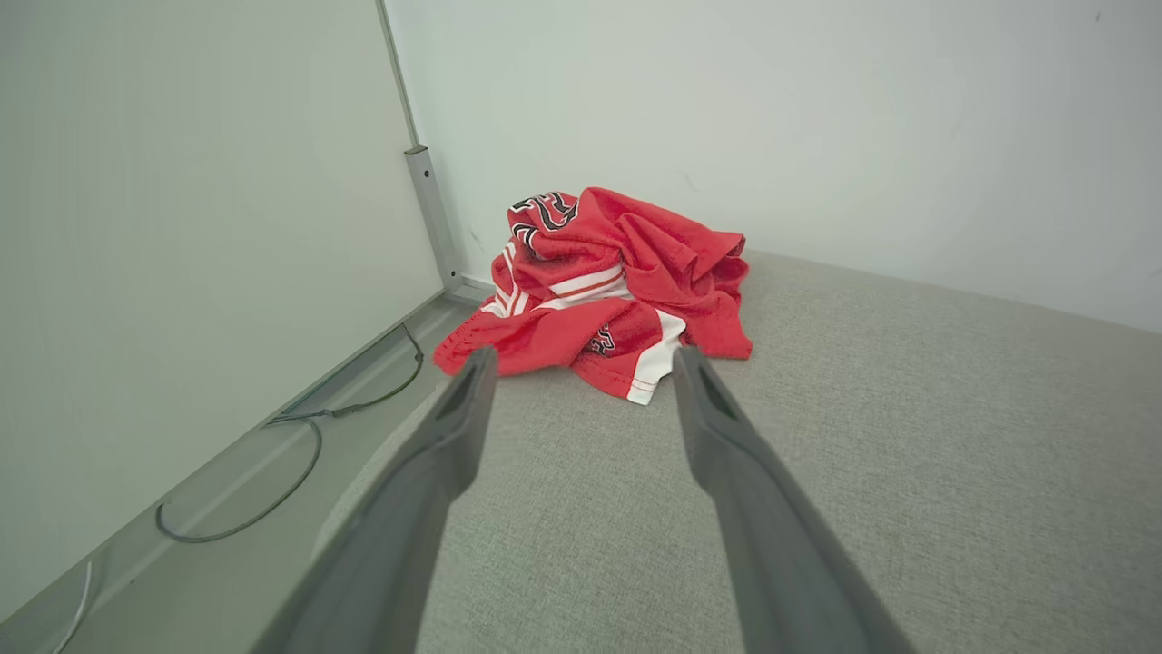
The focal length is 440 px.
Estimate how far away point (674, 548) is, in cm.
23.8
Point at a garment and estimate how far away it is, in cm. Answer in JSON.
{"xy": [608, 282], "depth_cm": 34.0}
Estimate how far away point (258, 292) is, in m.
0.612
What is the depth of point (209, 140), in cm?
51.4
